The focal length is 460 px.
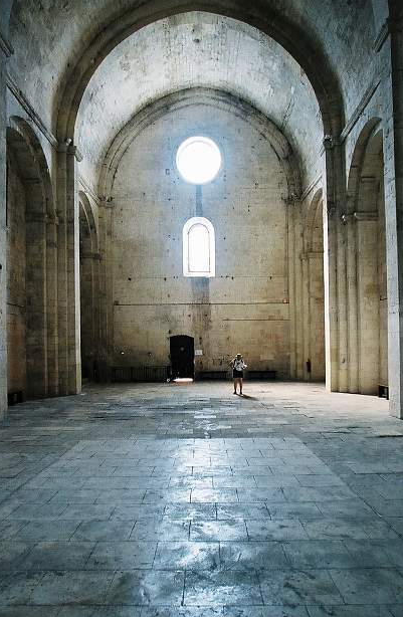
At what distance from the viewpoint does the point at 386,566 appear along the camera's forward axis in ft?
10.1

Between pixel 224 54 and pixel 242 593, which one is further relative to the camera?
pixel 224 54

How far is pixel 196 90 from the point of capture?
22985 mm

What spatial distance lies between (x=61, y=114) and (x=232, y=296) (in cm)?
1078

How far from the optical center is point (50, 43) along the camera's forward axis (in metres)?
14.1

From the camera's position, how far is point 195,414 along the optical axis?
1045 centimetres

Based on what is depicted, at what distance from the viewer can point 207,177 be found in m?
23.4

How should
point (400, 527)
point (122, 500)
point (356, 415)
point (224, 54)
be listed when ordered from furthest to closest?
1. point (224, 54)
2. point (356, 415)
3. point (122, 500)
4. point (400, 527)

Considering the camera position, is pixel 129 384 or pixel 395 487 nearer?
pixel 395 487

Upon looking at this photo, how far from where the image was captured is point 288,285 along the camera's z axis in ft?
73.9

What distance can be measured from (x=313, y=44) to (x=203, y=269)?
10.3 metres

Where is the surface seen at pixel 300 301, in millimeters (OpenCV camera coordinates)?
(4760, -273, 22339)

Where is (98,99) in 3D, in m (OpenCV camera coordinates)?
(-4.03, -8.13, 18.78)

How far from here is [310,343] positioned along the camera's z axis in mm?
21845

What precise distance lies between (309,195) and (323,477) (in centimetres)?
1806

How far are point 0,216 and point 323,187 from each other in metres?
11.9

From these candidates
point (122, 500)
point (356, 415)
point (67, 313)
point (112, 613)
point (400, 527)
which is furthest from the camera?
point (67, 313)

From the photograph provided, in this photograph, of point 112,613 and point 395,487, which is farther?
point 395,487

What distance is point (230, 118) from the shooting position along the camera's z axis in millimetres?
23353

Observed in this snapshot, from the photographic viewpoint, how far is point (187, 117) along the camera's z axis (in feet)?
76.7

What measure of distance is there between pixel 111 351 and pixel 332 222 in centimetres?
1168

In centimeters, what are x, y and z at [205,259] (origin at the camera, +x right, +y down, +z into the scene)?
(19, -236, 2304)

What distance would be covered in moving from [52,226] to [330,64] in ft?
34.9
